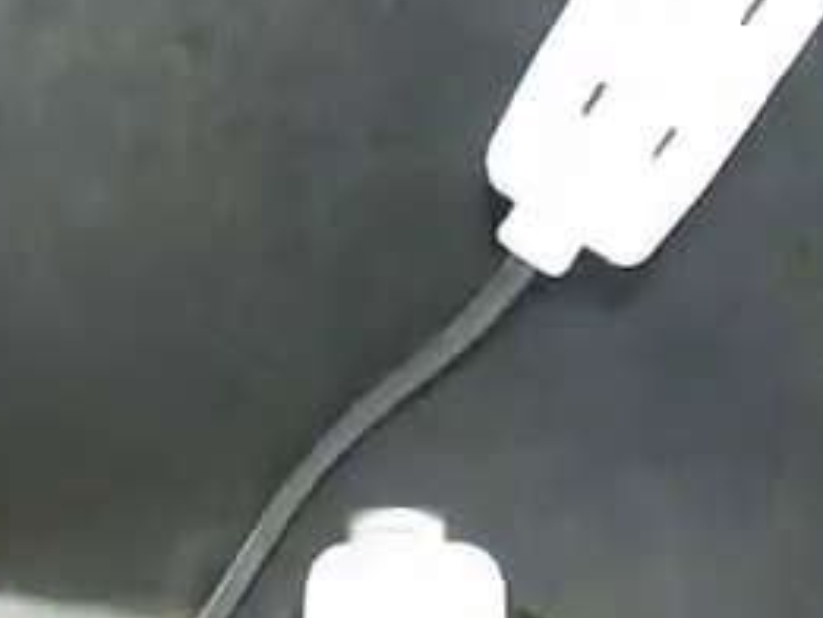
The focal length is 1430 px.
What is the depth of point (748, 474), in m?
0.24
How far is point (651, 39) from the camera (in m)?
0.22
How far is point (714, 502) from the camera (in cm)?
24.5
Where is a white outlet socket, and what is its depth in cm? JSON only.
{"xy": [657, 67], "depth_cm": 21.9}
